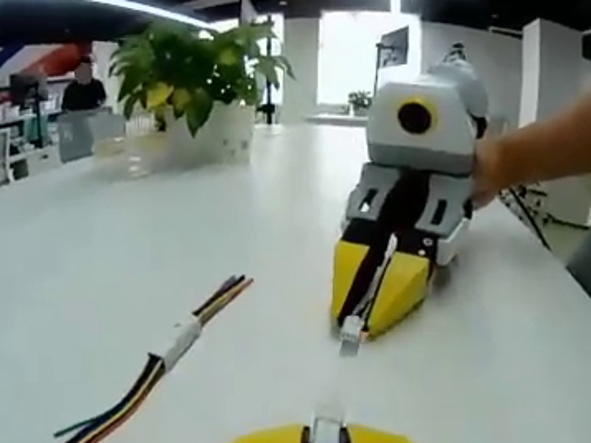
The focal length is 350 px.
Question: Checking: how far is the spot at (124, 194) from my camera right now?
Answer: The camera is separated from the spot at (124, 194) by 49.0 centimetres.

Question: Let me know the depth of the spot at (523, 384).
Answer: From where the picture was taken, the spot at (523, 384) is about 12.8 centimetres away.

Question: How far back from the lens is the spot at (323, 336)?
Answer: Judging by eye, the spot at (323, 336) is 17.5 centimetres from the camera.

